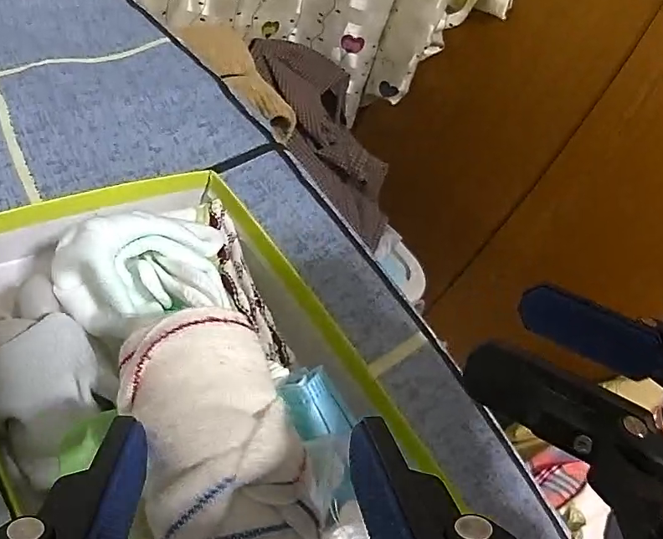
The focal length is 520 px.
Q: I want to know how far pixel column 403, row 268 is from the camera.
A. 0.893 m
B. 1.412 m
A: A. 0.893 m
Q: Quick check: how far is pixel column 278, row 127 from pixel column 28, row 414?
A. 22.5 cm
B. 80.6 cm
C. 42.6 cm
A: C. 42.6 cm
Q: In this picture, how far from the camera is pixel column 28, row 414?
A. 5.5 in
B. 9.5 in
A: A. 5.5 in
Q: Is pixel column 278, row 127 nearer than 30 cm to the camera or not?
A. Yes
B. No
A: B. No
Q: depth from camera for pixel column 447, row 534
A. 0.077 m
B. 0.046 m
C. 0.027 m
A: A. 0.077 m
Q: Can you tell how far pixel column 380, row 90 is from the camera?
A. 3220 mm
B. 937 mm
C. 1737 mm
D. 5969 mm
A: B. 937 mm
